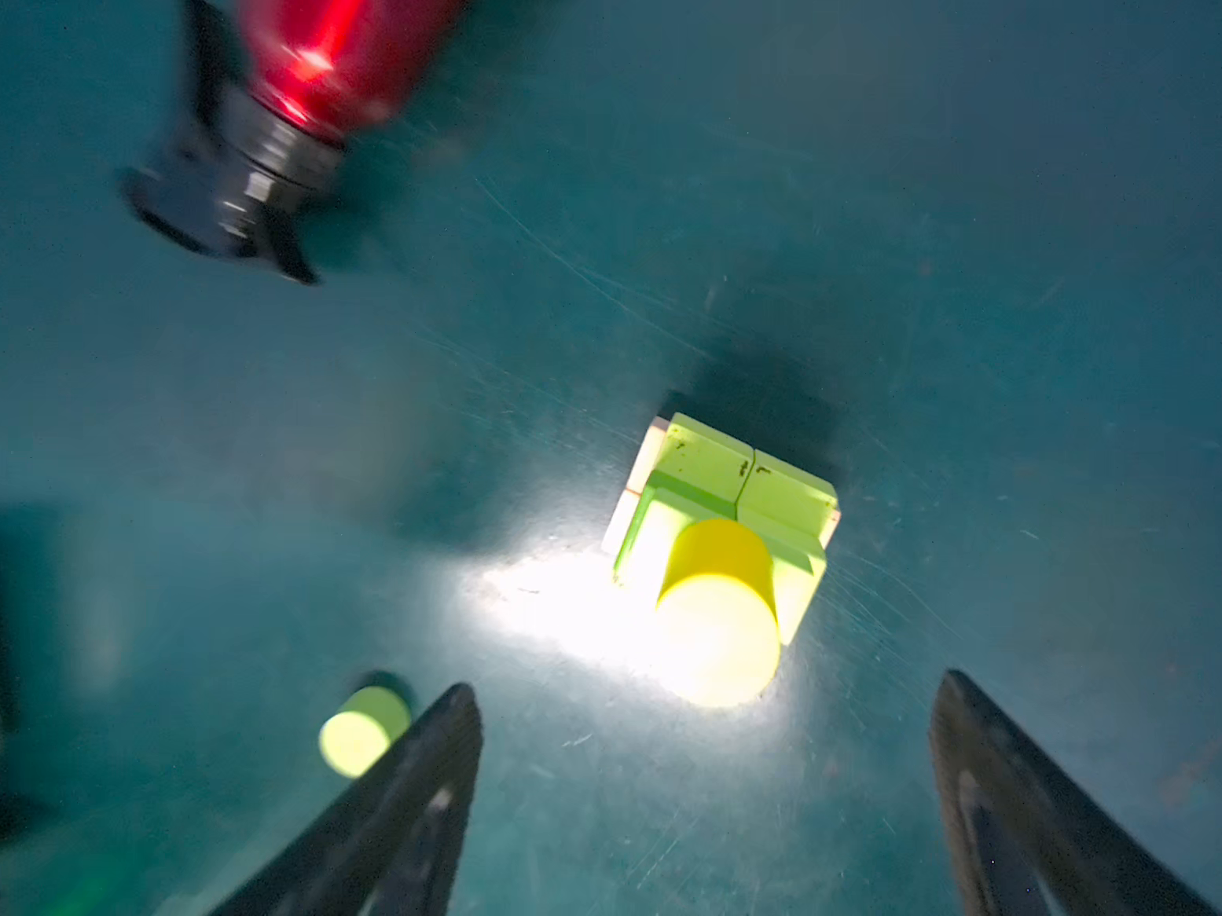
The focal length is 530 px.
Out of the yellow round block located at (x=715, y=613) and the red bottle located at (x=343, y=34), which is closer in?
the yellow round block
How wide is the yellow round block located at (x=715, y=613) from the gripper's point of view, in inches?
1.0 inches
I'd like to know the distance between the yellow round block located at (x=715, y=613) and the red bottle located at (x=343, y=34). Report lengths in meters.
0.178 meters
